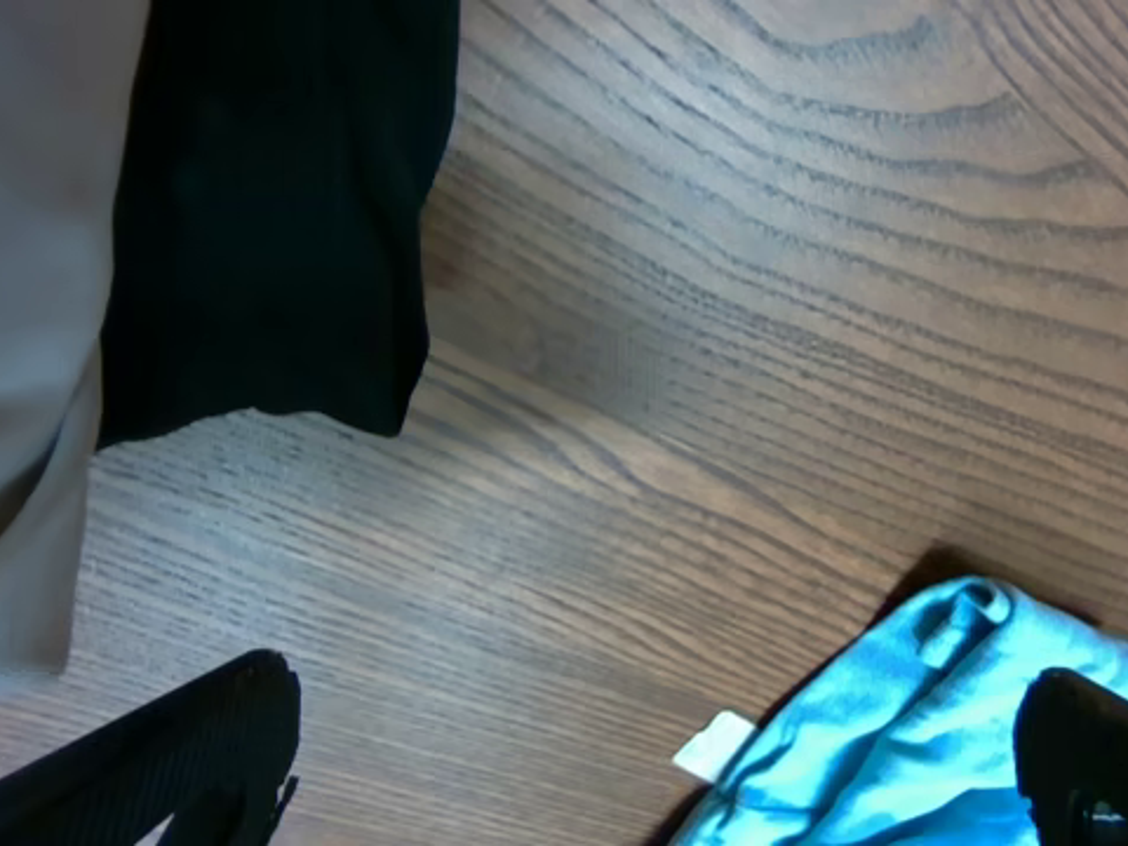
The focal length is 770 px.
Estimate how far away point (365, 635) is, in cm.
21.0
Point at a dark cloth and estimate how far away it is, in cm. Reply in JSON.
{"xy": [292, 90], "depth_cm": 10.2}
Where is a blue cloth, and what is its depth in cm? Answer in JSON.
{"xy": [877, 767], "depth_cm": 25.2}
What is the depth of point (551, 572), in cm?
21.5
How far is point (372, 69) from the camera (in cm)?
11.1
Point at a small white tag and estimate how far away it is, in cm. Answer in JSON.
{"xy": [710, 750], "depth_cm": 25.6}
